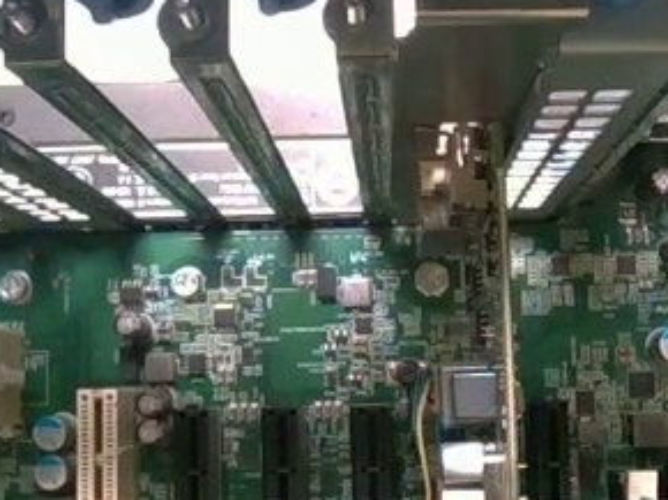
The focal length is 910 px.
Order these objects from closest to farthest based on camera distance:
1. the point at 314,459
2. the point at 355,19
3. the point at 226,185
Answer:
the point at 355,19
the point at 226,185
the point at 314,459

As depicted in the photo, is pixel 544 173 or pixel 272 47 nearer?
pixel 272 47

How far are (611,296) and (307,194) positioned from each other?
0.077 metres

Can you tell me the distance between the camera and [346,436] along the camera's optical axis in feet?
0.702

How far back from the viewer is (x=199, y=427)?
0.212 m

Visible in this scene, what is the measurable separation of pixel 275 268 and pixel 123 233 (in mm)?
38

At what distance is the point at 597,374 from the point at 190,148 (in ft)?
0.364

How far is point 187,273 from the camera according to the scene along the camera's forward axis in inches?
8.75

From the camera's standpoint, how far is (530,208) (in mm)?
205

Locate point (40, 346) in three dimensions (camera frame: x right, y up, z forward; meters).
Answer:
(-0.071, -0.024, 0.221)

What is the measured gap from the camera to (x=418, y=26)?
0.362ft

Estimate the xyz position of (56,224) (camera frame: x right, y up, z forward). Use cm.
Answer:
(-6.5, 0.6, 21.7)

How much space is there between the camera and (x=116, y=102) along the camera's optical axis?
13.7cm

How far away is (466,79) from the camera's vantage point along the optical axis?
126mm

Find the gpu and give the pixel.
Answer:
(454, 466)

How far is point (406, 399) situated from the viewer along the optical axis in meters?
0.213

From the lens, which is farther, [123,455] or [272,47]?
[123,455]

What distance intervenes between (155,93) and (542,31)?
0.184 ft
